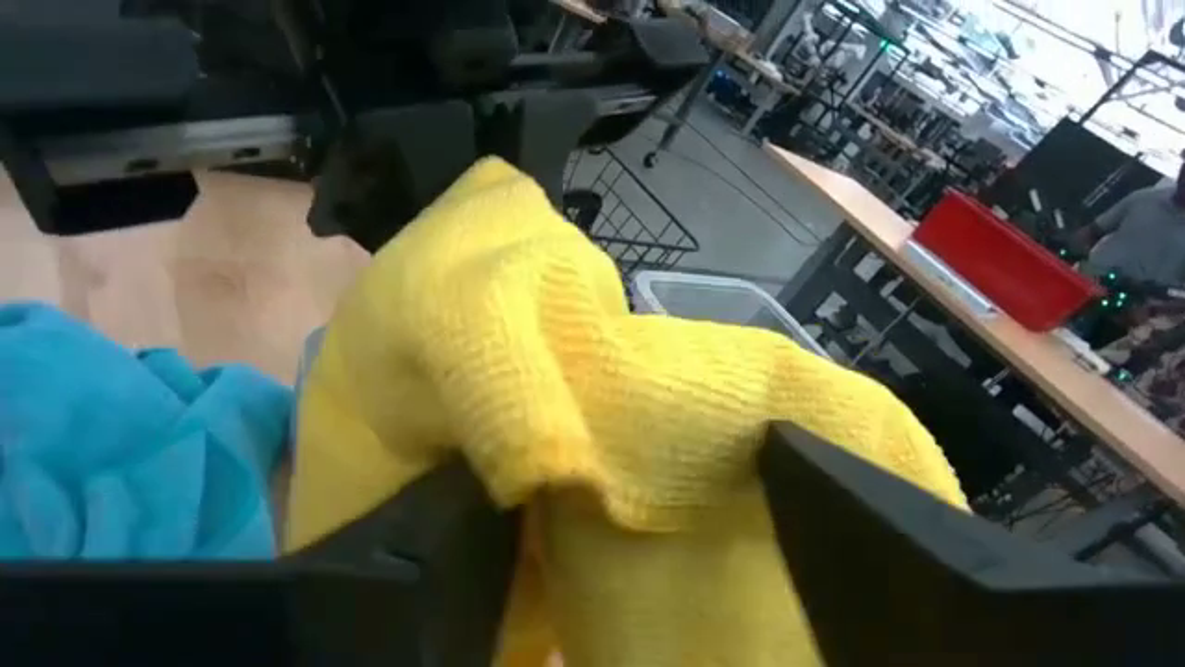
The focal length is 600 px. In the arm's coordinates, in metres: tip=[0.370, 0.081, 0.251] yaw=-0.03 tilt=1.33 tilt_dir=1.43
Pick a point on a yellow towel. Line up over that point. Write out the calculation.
Yellow towel: at (602, 406)
Spot straight below the gripper: (655, 437)
Error right in the picture ≈ -0.016 m
Error up in the picture ≈ -0.011 m (as if seen from straight overhead; perspective puts the point's pixel above the landing spot)
Picture right, in the arm's axes = (cos(yaw), sin(yaw)) = (cos(-0.03), sin(-0.03)) = (1.000, -0.030)
Picture up, in the arm's axes = (-sin(yaw), cos(yaw)) = (0.030, 1.000)
Move = error right × picture right + error up × picture up = -0.016 × (1.000, -0.030) + (-0.011) × (0.030, 1.000) = (-0.016, -0.011) m
Goal = tip + move = (0.370, 0.081) + (-0.016, -0.011) = (0.354, 0.070) m
Length of the move = √((-0.016)² + (-0.011)²) = 0.019 m
Lined up before moving (within 0.02 m)? 0.019 < 0.02, so yes
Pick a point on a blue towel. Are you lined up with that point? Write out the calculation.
Blue towel: at (141, 438)
Spot straight below the gripper: (655, 437)
Error right in the picture ≈ -0.151 m
Error up in the picture ≈ 0.117 m
Picture right, in the arm's axes = (cos(yaw), sin(yaw)) = (cos(-0.03), sin(-0.03)) = (1.000, -0.030)
Picture up, in the arm's axes = (-sin(yaw), cos(yaw)) = (0.030, 1.000)
Move = error right × picture right + error up × picture up = -0.151 × (1.000, -0.030) + 0.117 × (0.030, 1.000) = (-0.147, 0.122) m
Goal = tip + move = (0.370, 0.081) + (-0.147, 0.122) = (0.223, 0.203) m
Length of the move = √((-0.147)² + 0.122²) = 0.191 m
Lined up (within 0.02 m)? 0.191 ≥ 0.02, so no
